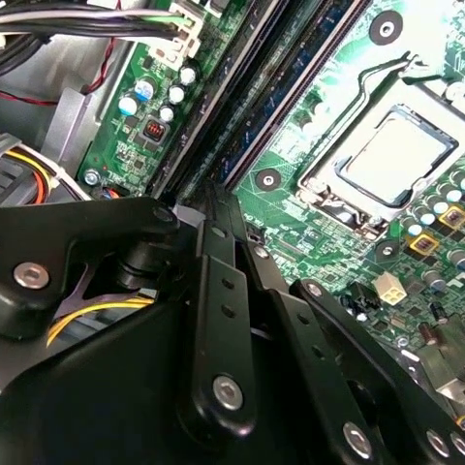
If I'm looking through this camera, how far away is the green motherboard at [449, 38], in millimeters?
143 mm
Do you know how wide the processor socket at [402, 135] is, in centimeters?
5.1 cm
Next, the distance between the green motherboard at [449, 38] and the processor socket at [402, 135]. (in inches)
1.5 in
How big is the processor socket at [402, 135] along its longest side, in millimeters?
72 mm
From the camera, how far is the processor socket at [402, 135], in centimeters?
15.9 cm
